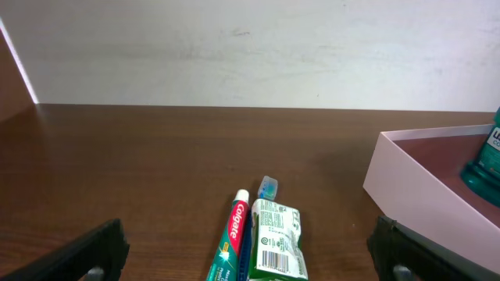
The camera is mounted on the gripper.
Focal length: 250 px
Must the gripper travel right to line up horizontally with the box at (419, 191), which stays where it is?
=> Yes.
Quick check: is the end effector to the left of the blue Listerine bottle at (481, 171)?
=> Yes.
Along the horizontal axis, is the end effector right of the tube at (228, 254)?
=> Yes.
For the gripper to move toward the tube at (228, 254), is the correct image-space direction up or down?
=> Down.
